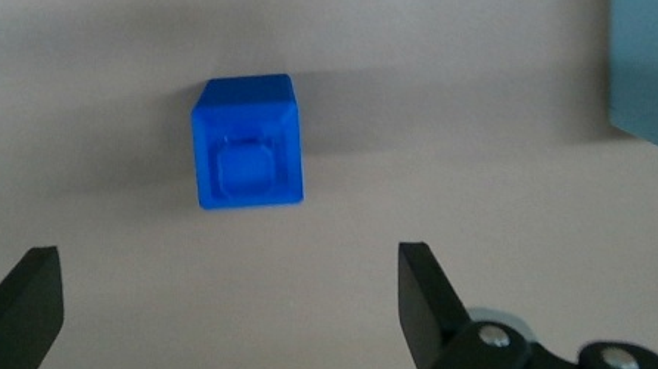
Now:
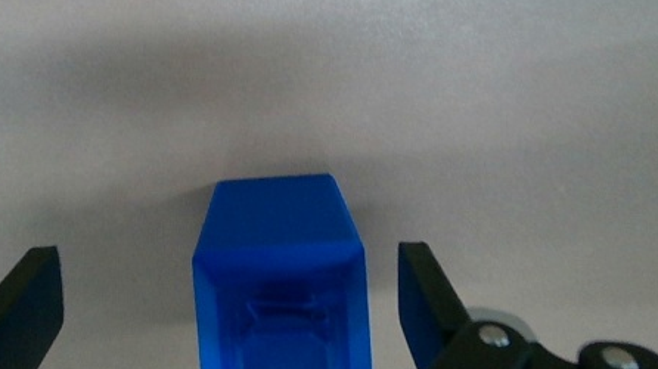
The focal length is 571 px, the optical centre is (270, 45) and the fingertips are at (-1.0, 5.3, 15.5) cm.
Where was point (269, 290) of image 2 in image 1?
[238, 130]
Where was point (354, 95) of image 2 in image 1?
[304, 18]
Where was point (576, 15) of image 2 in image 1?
out of view
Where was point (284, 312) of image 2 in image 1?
[247, 142]
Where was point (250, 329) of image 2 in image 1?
[225, 146]
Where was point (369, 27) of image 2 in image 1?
out of view
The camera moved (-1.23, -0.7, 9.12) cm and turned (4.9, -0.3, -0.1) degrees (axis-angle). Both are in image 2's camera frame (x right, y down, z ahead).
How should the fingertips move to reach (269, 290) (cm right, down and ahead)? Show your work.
Match in image 1: (238, 130)
Lens distortion: small
Corrected for the turn = (238, 130) rotated by (-4.9, 0.3, 0.1) degrees = (240, 181)
Parallax in y = 181 - 290 = -109 px
Pixels from centre = 181 - 45 = 136 px
Depth = (focal length × move down - pixels from centre × move ahead) / parallax = (571 × (-0.7) - 136 × 9.12) / (-109) = (-399.7 - 1240.32) / (-109) = -1640.02 / (-109) = 15.0 cm
Right of the camera = (x - centre x) × depth / focal length = (269 - 270) × 15.0 / 571 = 0.0 cm
Down from the camera = (y - centre y) × depth / focal length = (290 - 45) × 15.0 / 571 = 6.4 cm
Offset = (right, down, depth) - fingertips = (0.0, 6.4, 15.0) - (-1.0, 5.3, 15.5) = (1.0, 1.1, -0.5) cm
Between the fingers? maybe
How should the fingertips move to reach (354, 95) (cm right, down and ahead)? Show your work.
Match in image 1: (304, 18)
Lens distortion: small
Corrected for the turn = (304, 18) rotated by (-4.9, 0.3, 0.1) degrees = (307, 67)
Parallax in x = 307 - 354 = -47 px
Pixels from centre = 307 - 270 = 37 px
Depth = (focal length × move right - pixels from centre × move ahead) / parallax = (571 × (-1.23) - 37 × 9.12) / (-47) = (-702.33 - 337.44) / (-47) = -1039.77 / (-47) = 22.1 cm
Right of the camera = (x - centre x) × depth / focal length = (354 - 270) × 22.1 / 571 = 3.3 cm
Down from the camera = (y - centre y) × depth / focal length = (95 - 45) × 22.1 / 571 = 1.9 cm
Offset = (right, down, depth) - fingertips = (3.3, 1.9, 22.1) - (-1.0, 5.3, 15.5) = (4.3, -3.4, 6.6) cm
Between the fingers? no
